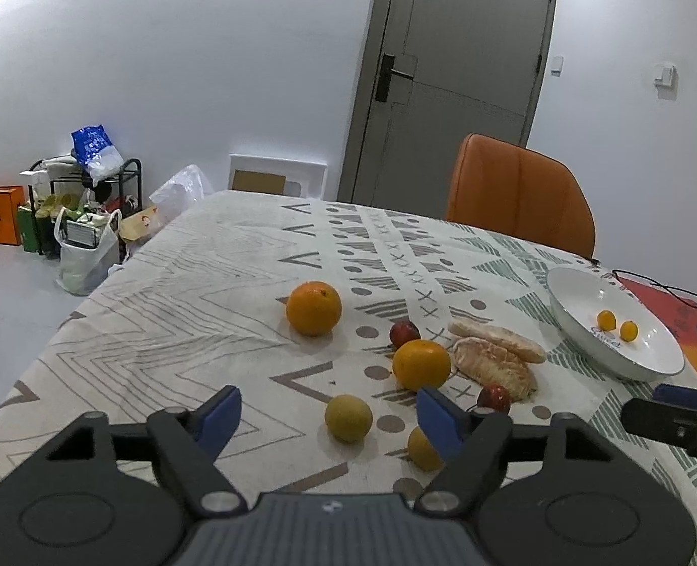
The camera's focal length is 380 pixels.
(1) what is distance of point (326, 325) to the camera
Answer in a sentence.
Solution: Point (326, 325) sits 27.3 cm from the camera.
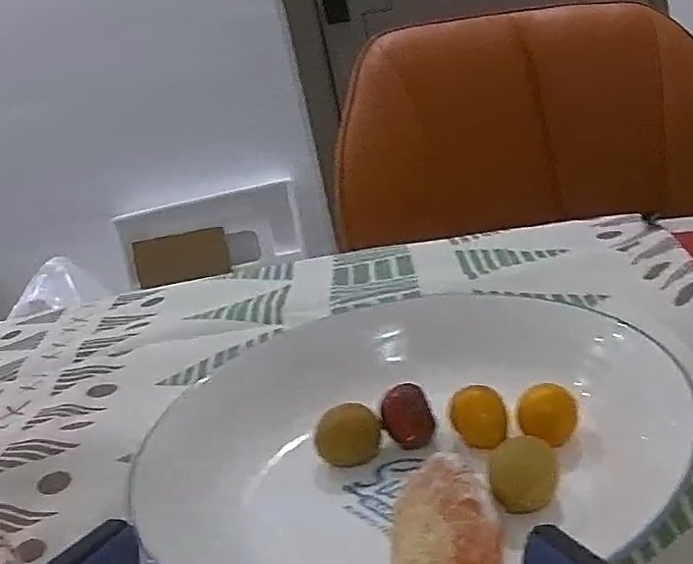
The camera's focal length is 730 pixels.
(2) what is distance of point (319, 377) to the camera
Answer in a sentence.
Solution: Point (319, 377) sits 33.0 cm from the camera.
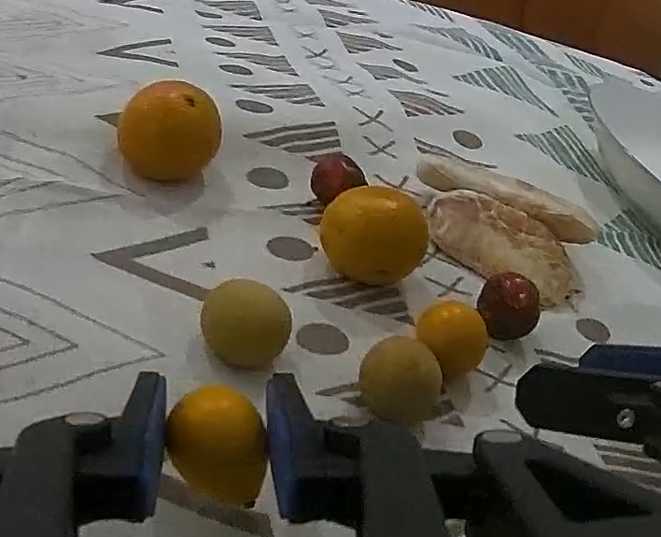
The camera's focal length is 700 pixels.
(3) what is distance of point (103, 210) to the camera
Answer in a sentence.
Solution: Point (103, 210) sits 24.5 cm from the camera.
